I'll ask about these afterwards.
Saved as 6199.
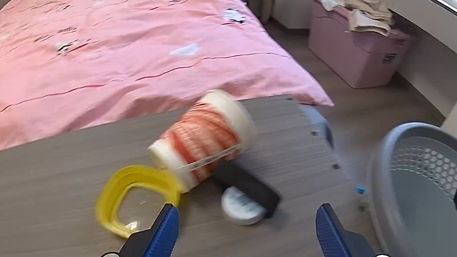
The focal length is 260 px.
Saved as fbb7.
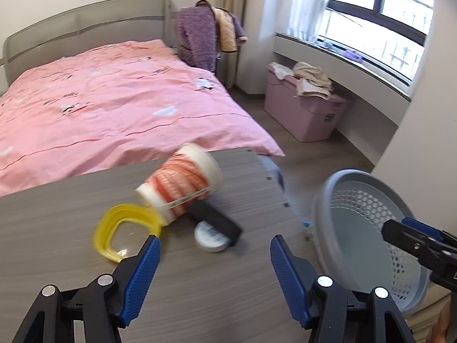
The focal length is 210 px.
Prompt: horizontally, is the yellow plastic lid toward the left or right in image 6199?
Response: left

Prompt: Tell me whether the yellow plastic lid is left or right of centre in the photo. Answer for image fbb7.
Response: left

